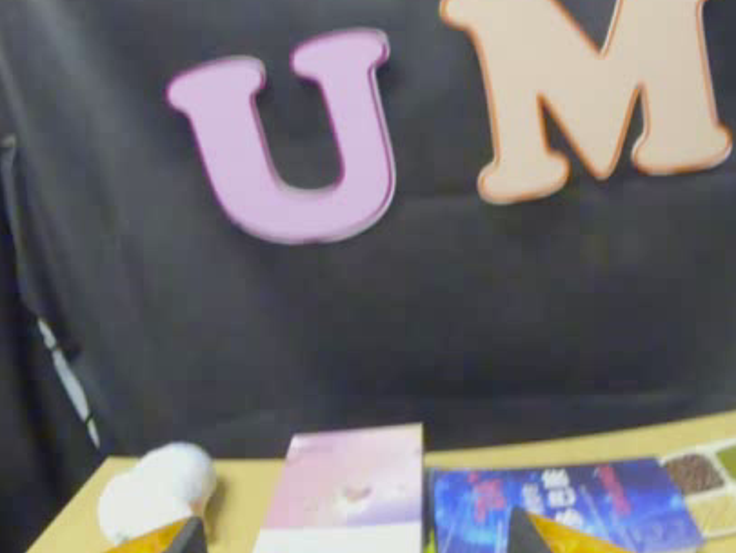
What is the distance between the camera and pixel (351, 231)?
about 0.804 meters
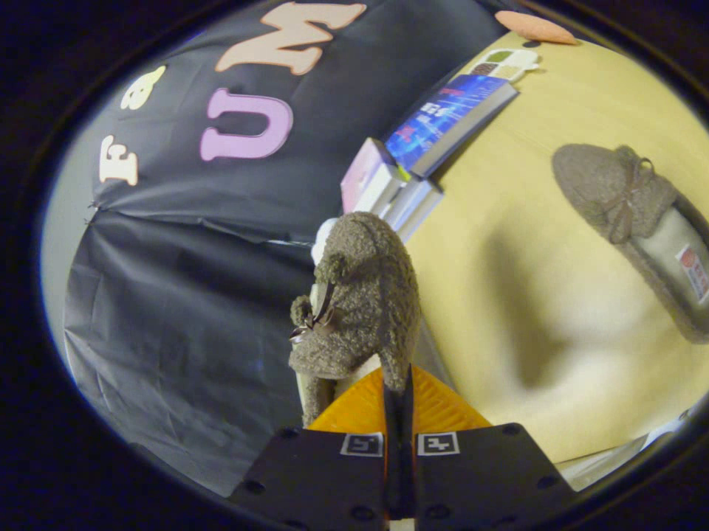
What is the distance between the camera and pixel (475, 369)?
about 0.251 meters
